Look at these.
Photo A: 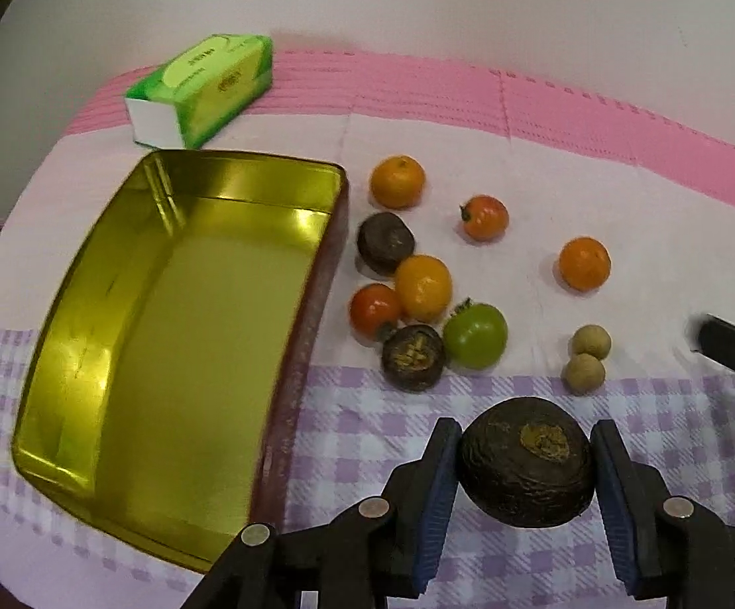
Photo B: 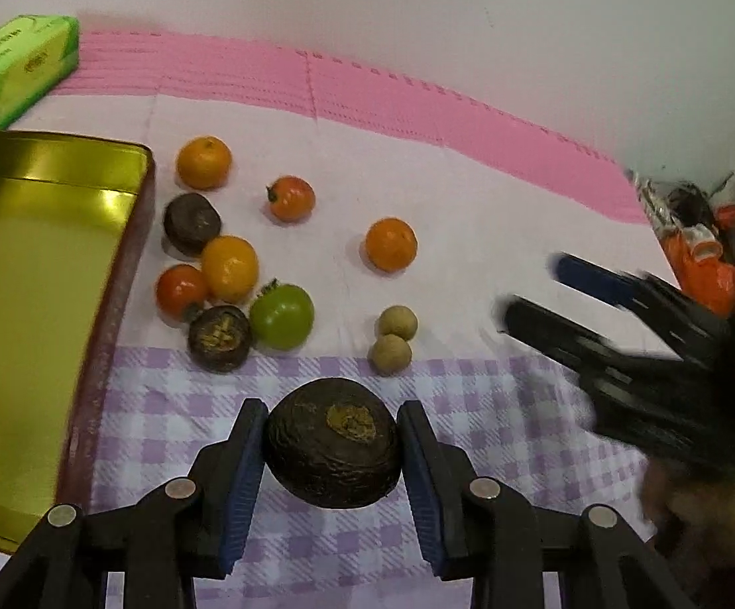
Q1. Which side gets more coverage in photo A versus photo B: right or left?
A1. Left

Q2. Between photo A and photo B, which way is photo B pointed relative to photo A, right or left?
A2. Right

